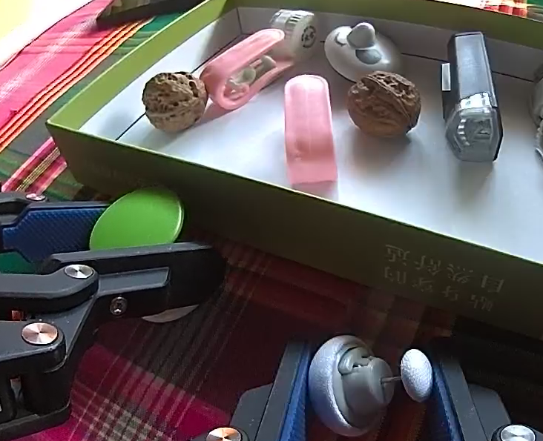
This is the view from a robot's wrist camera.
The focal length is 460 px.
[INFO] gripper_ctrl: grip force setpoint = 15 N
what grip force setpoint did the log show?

15 N

Say the depth of the spot at (502,77). Use mm. Answer in JSON.

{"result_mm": 200}

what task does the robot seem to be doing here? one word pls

Sorting

What's the camera's distance to the spot at (222,19), in mm? Answer in JSON.

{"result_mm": 255}

240 mm — is the box at (442,273) closer than that to the camera? Answer in JSON.

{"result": true}

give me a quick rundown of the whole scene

A shallow box with a green rim and white interior sits on a plaid cloth, holding a mix of small items. Black gripper jaws with blue pads reach in from the bottom, near a grey rounded object, and another black jointed mechanism is on the left by a green disc.

From the camera, how far is the spot at (17,98), in mm? Answer in JSON.

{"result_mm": 299}

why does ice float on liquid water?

Ice is less dense than liquid water because its molecules spread into an open crystal structure when it freezes.

